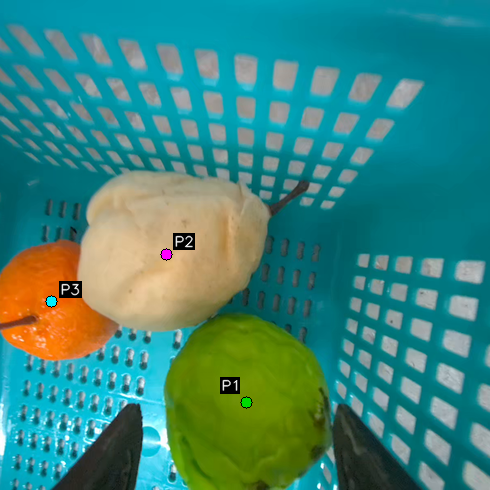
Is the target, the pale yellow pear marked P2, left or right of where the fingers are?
left
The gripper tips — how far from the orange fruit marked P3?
9.4 cm
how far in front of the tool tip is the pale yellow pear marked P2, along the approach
2.7 cm
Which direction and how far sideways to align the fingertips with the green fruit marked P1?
right: 0.3 cm
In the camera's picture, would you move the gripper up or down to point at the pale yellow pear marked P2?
up
